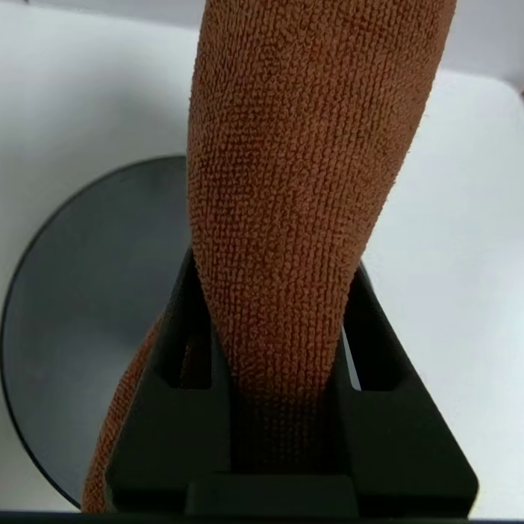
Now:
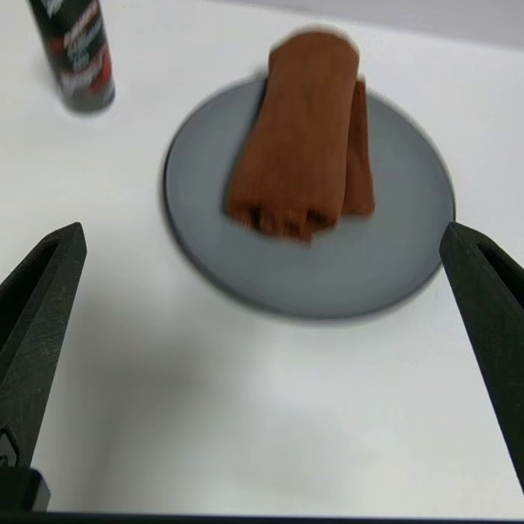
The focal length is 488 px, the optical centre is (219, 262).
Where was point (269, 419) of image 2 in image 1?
out of view
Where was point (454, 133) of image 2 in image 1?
[388, 212]
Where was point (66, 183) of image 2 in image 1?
out of view
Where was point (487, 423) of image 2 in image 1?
out of view
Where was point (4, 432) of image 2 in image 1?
on the gripper
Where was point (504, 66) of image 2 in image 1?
[453, 96]
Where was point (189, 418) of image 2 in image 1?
out of view
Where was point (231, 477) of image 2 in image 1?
out of view
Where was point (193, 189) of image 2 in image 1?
[44, 365]
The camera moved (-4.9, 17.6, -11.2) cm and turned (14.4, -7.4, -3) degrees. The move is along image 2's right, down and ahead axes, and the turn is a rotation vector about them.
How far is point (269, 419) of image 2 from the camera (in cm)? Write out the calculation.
Match in image 1: out of view, so can't triangulate
Depth by eye ≈ 30.7 cm
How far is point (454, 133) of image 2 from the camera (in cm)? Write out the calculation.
Match in image 1: (388, 212)
Lens distortion: small
Corrected for the turn = (388, 212) rotated by (-14.4, 7.4, 3) degrees = (464, 347)
Shift in y = 347 − 133 = 214 px
Pixels from centre = 347 − 262 = 85 px
Depth = (focal length × move down − pixels from centre × move ahead) / shift = (488 × 17.6 − 85 × (-11.2)) / 214 = (8588.8 − (-952)) / 214 = 9540.8 / 214 = 44.6 cm
